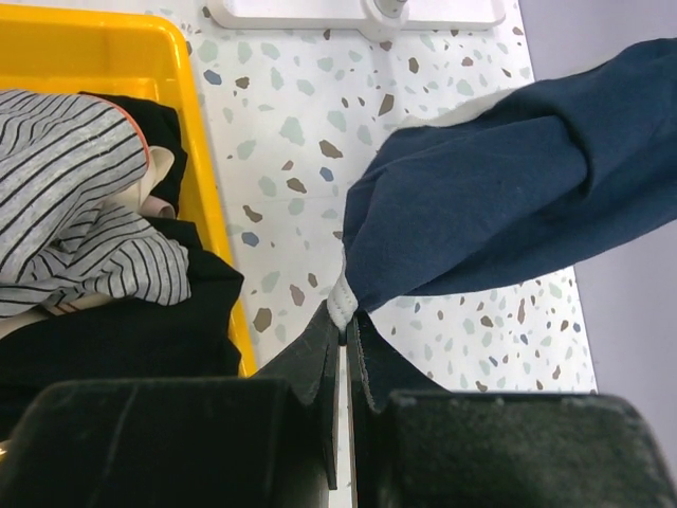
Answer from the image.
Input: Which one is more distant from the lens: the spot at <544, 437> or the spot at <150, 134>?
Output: The spot at <150, 134>
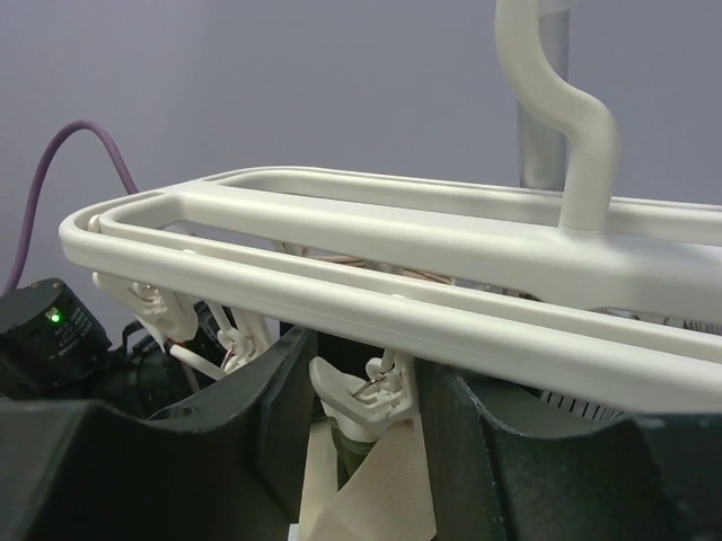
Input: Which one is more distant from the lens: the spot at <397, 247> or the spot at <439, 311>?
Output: The spot at <397, 247>
